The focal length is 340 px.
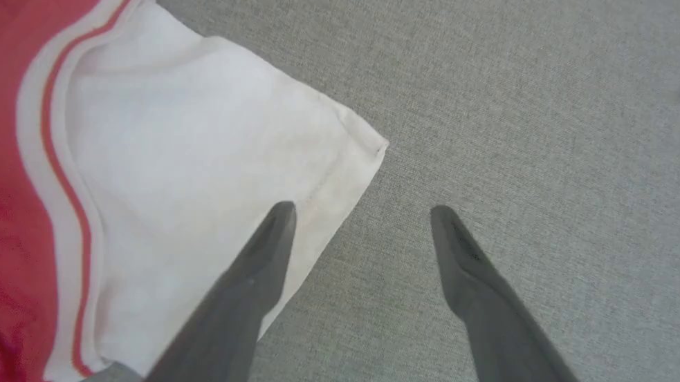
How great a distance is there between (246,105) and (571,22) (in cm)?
18.2

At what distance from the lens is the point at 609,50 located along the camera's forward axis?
18.1 centimetres

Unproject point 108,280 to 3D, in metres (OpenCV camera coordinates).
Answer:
(-0.087, 0.034, 0.130)

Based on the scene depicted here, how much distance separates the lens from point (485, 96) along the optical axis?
163 mm

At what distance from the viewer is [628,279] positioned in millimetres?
166

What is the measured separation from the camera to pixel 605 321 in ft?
0.530

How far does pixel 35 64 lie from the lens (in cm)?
12.5

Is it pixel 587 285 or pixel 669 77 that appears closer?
pixel 587 285

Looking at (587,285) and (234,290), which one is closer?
(234,290)

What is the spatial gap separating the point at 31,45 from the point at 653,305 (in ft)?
0.997

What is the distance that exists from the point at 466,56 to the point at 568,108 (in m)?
0.062

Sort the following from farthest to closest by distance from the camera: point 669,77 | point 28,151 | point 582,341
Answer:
point 669,77, point 582,341, point 28,151

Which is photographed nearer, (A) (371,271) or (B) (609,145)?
(A) (371,271)

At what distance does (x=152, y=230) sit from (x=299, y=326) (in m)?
0.069

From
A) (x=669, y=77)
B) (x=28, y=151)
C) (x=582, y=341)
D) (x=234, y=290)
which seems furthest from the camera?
(x=669, y=77)

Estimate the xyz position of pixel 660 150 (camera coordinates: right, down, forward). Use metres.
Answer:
(0.180, -0.022, 0.179)

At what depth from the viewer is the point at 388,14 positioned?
160mm

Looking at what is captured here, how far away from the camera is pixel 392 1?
16.2 centimetres

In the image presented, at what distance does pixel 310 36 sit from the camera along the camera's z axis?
153 mm

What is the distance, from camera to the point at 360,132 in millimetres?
149

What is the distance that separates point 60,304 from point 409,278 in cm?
13.3

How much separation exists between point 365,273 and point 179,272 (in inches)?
2.90

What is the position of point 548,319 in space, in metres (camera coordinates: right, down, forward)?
(0.098, 0.060, 0.156)
